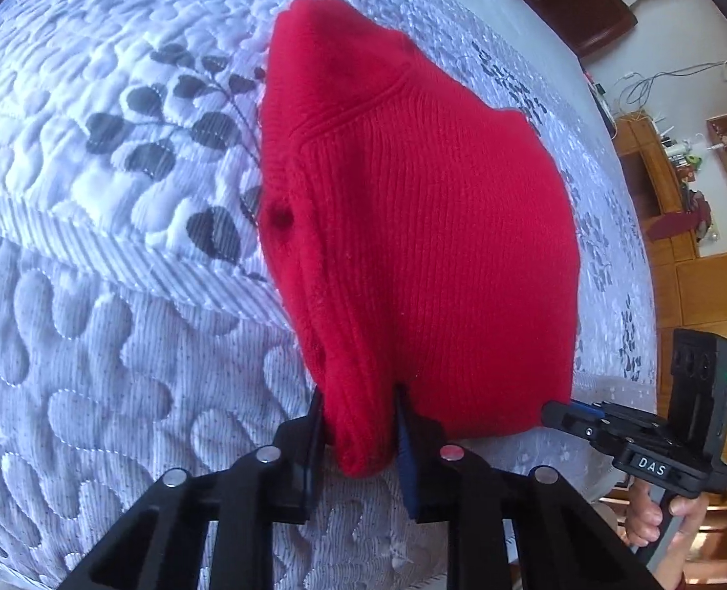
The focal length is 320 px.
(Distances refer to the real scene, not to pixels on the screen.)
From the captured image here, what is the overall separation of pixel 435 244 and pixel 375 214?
3.2 cm

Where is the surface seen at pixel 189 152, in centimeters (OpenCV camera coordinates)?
(-7.1, -6.0, 10.5)

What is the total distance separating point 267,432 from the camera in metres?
0.10

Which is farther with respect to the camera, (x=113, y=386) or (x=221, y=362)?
(x=221, y=362)

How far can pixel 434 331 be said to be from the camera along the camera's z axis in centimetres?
13.5

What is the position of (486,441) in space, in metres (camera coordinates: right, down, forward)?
(0.079, 0.092, 0.173)

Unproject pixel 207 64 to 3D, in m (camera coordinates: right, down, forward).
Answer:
(-0.080, -0.123, 0.116)

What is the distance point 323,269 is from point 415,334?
0.05m

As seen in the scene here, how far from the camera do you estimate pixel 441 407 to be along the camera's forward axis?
5.44 inches

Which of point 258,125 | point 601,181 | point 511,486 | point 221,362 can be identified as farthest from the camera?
point 601,181

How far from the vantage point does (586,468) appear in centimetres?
27.7

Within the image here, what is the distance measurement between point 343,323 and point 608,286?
1.530 ft

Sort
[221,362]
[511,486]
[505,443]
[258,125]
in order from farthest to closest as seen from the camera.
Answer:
[505,443], [258,125], [221,362], [511,486]

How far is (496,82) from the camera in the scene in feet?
1.16

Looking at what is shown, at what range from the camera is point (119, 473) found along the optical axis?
2.65 inches

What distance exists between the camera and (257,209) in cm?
12.0

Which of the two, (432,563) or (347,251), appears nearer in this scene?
(347,251)

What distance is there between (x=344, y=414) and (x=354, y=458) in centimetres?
1.8

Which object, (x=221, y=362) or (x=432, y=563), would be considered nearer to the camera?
(x=221, y=362)

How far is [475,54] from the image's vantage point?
1.134ft

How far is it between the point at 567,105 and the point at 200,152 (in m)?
0.82

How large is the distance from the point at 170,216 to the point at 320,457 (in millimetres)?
98

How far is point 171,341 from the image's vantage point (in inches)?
3.55
